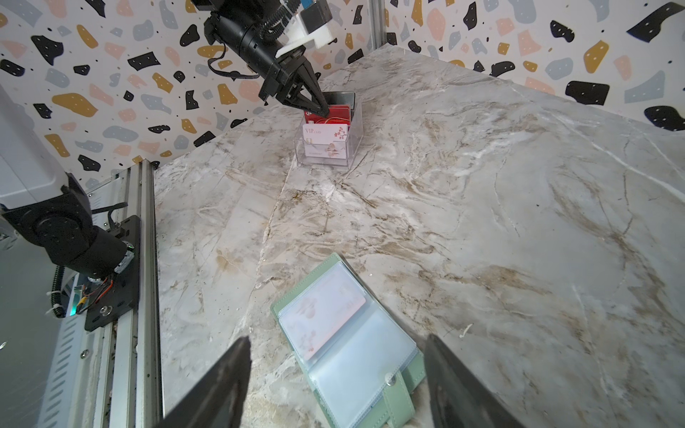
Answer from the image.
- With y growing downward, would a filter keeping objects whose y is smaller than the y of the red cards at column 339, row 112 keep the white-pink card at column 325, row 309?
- no
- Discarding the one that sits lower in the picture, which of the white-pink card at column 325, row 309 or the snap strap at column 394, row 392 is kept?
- the white-pink card
